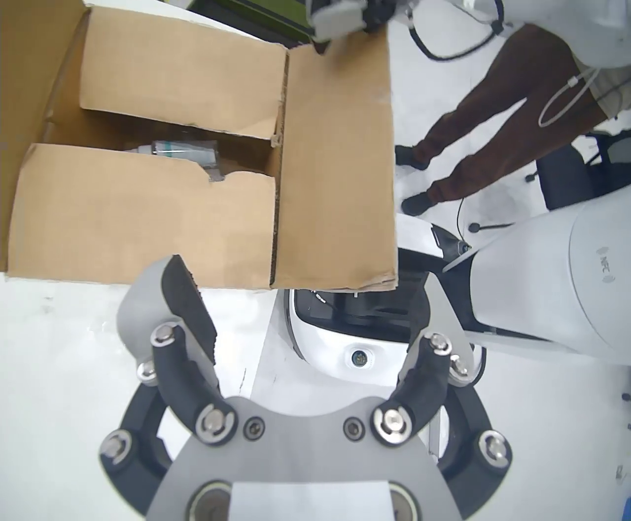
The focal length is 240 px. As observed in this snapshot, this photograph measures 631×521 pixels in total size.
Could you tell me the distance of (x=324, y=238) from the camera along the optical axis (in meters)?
0.219

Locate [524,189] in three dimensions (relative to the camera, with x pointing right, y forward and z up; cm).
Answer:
(151.6, 154.7, 51.2)

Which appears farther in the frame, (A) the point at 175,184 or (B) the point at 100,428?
(B) the point at 100,428

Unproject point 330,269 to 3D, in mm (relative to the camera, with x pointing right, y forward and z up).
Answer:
(22, 211, -6)

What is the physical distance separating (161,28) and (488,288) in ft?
1.934

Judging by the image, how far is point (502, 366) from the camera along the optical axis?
4.468 feet

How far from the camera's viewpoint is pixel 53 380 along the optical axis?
0.975 feet

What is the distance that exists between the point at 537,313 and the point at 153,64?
57.3 centimetres

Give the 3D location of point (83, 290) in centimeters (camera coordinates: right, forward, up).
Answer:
(-32.3, 32.4, -3.9)

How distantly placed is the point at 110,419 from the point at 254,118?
17.91 inches

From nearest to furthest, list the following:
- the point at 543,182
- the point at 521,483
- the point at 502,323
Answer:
1. the point at 502,323
2. the point at 543,182
3. the point at 521,483

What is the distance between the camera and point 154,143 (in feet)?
1.108

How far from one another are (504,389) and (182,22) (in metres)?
2.018

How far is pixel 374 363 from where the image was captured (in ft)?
2.287

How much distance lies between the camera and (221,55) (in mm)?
264

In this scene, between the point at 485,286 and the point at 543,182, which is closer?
the point at 485,286

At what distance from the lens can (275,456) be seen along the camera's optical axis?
2.05 inches

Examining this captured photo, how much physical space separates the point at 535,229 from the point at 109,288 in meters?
0.633

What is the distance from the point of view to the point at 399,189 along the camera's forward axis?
4.218 feet

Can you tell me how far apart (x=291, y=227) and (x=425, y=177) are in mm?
1375

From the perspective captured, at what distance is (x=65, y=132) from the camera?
23.6 cm

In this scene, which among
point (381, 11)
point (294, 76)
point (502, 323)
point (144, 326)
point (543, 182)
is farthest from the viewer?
point (543, 182)

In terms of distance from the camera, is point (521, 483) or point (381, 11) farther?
point (521, 483)
